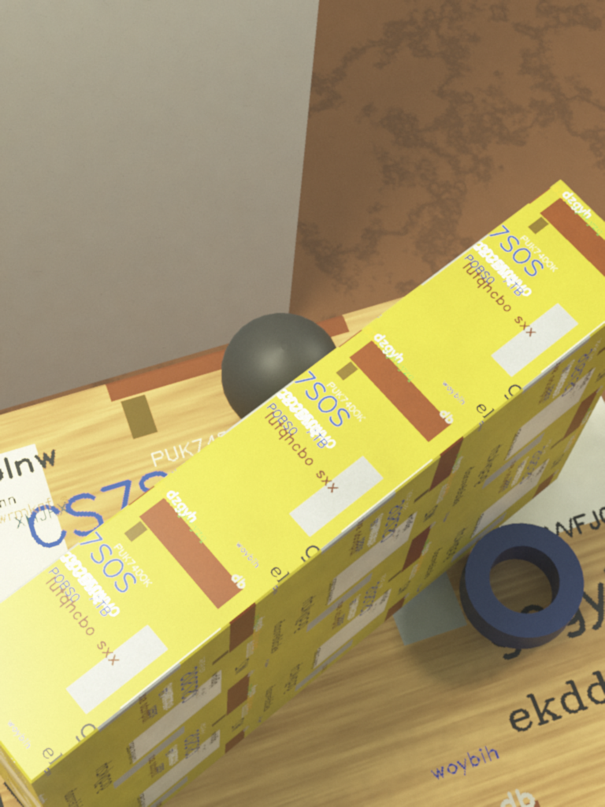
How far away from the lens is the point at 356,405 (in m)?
0.570

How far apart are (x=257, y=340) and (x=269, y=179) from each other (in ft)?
1.975

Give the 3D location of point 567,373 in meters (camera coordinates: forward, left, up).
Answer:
(0.607, -0.098, 0.011)

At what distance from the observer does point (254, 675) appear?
63.1 cm

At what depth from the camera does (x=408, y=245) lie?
5.347 feet

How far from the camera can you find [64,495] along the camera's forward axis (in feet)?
2.508

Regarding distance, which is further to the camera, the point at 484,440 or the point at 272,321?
the point at 272,321

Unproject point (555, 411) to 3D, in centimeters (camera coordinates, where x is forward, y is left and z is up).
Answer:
(64.8, -10.0, -0.3)

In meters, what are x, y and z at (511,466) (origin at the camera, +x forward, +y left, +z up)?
(0.673, -0.086, -0.026)

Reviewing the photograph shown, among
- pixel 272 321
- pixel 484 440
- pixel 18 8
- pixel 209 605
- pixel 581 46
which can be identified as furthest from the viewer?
pixel 581 46

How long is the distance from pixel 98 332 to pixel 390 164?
0.385 m

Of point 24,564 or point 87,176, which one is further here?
point 87,176

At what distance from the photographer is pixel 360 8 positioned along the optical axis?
1.744m

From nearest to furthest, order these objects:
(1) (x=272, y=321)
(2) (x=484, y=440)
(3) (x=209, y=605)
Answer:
(3) (x=209, y=605), (2) (x=484, y=440), (1) (x=272, y=321)

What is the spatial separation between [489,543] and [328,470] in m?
0.205

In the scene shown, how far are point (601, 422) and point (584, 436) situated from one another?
1.2 cm

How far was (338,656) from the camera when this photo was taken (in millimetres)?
730

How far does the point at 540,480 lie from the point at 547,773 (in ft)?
0.428

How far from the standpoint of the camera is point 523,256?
0.597 metres

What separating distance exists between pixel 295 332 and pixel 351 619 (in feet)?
0.453

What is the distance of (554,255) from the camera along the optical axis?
598 mm

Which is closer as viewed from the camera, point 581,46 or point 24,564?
point 24,564

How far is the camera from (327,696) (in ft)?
2.402
